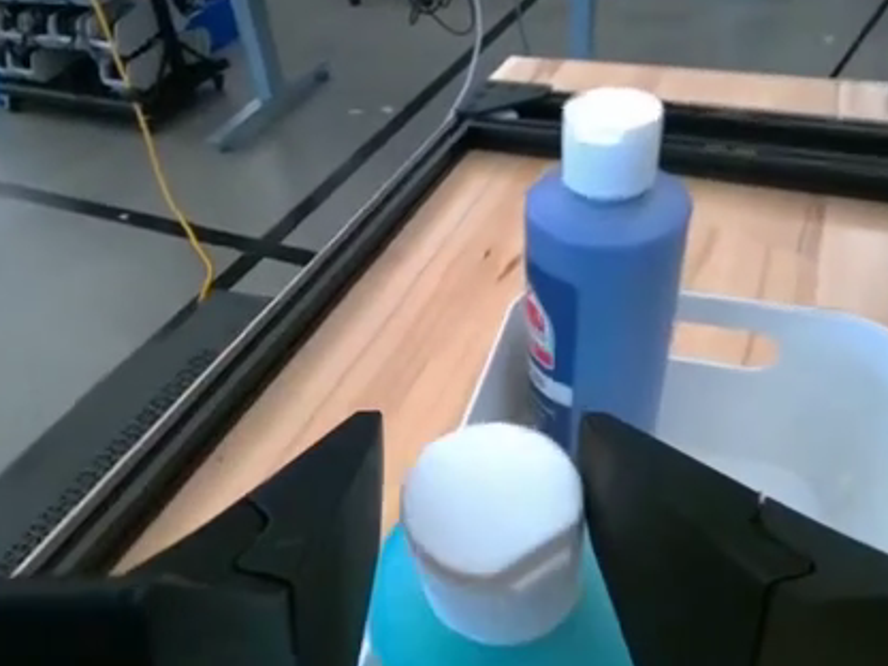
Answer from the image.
Going by the picture, should the white plastic bin seen at (801,400) be shifted left or right to make it more off-centre?
right

Panning which way, right or left, would be sensible if you want the white plastic bin seen at (801,400) centred in the shot?
right

